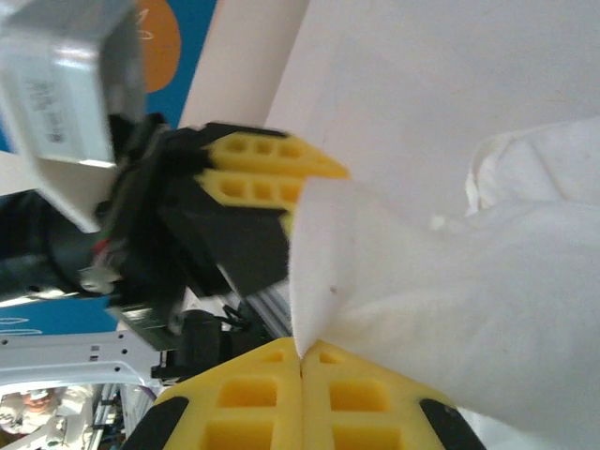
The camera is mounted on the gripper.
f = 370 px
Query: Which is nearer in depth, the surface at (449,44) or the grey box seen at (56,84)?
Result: The grey box seen at (56,84).
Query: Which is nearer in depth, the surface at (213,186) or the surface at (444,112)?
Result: The surface at (213,186).
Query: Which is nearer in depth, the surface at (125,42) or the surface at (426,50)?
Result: The surface at (125,42).
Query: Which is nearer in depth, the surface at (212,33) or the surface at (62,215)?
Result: The surface at (62,215).
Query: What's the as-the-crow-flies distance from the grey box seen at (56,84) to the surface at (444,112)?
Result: About 330 mm.
